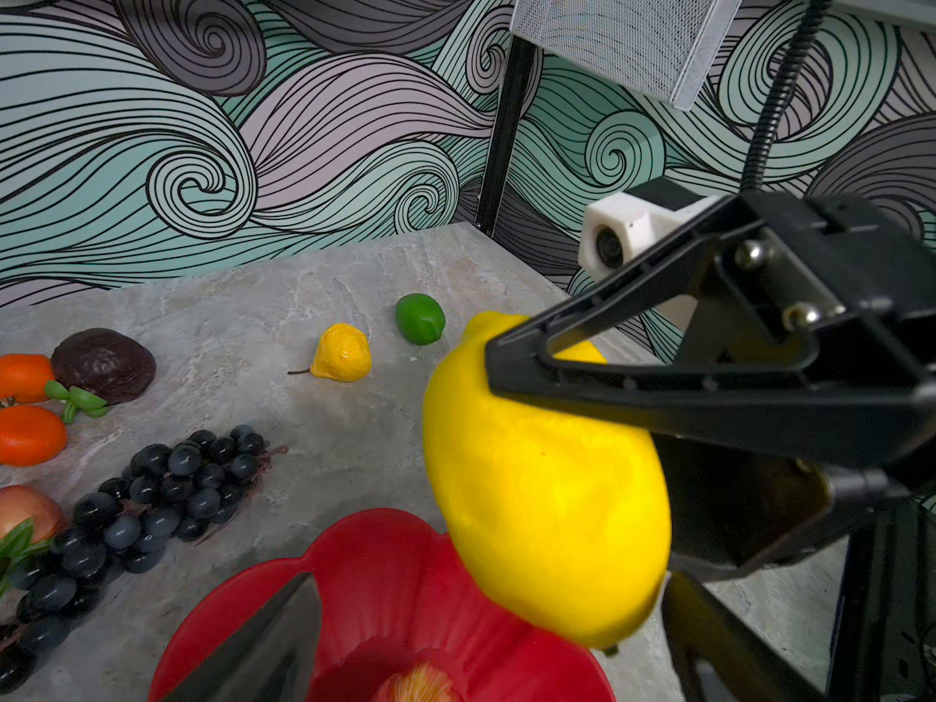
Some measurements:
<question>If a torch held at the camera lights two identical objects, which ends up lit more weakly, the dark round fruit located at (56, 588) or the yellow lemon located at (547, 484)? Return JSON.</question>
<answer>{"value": "the dark round fruit"}</answer>
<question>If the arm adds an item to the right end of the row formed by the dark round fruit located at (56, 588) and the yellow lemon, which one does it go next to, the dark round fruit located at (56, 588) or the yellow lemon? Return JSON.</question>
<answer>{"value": "the yellow lemon"}</answer>
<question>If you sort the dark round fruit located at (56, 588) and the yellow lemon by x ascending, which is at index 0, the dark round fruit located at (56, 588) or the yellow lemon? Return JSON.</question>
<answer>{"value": "the dark round fruit"}</answer>
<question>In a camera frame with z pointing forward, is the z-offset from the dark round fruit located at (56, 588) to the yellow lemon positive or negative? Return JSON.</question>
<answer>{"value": "negative"}</answer>
